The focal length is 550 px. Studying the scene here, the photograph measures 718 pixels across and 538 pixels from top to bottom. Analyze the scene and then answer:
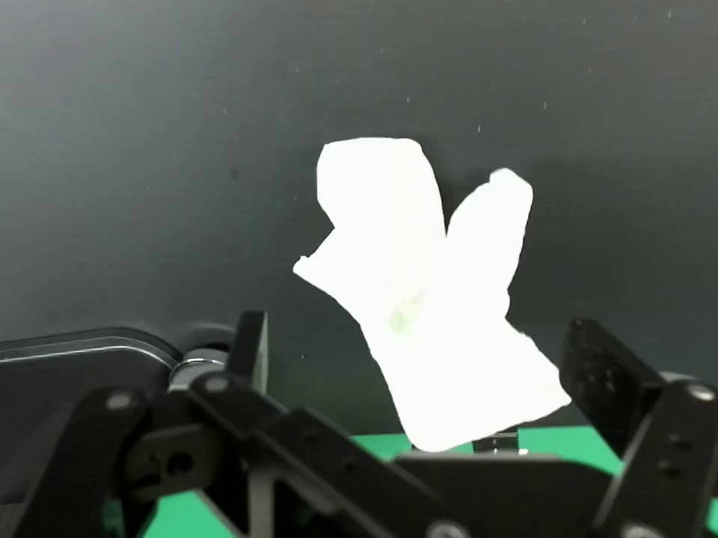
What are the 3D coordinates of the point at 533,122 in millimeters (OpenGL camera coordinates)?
(124, 105, -406)

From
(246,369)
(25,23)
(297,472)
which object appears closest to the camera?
(297,472)

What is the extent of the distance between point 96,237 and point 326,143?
238mm

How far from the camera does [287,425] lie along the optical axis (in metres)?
0.093

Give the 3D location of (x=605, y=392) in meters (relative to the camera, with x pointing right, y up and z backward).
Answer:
(0.061, -0.031, -0.141)

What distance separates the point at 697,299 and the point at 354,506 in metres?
0.500

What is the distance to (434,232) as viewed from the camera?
437 millimetres

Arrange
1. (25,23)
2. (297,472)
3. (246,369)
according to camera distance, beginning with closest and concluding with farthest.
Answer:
(297,472) → (246,369) → (25,23)

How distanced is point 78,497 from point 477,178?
0.392m

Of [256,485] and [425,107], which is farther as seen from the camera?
[425,107]

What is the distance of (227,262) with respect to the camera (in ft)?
1.627

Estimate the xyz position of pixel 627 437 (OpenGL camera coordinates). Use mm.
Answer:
(62, -40, -134)

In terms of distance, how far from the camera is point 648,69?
38.1cm

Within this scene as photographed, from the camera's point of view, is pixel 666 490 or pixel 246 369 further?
pixel 246 369

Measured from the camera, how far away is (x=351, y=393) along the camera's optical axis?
58.3cm

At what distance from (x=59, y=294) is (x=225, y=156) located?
0.250 m

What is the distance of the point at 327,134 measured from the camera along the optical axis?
1.381 ft

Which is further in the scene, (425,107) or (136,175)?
(136,175)

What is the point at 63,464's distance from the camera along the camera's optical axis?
0.281ft

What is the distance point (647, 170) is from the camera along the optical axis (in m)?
0.423

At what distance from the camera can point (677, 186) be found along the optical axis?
1.406 feet

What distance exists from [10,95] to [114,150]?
91 millimetres

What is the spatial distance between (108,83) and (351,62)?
0.620ft
